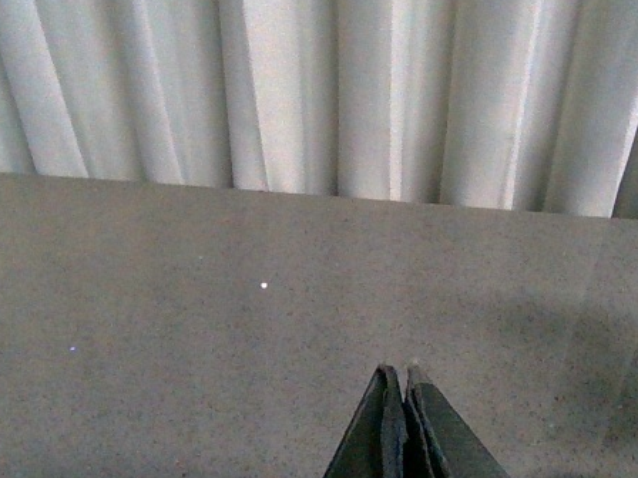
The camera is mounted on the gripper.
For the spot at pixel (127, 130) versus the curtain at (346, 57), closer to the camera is the curtain at (346, 57).
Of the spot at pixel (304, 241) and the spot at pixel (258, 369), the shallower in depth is the spot at pixel (258, 369).
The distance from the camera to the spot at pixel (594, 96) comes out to 61 centimetres.
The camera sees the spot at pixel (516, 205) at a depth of 71 centimetres.
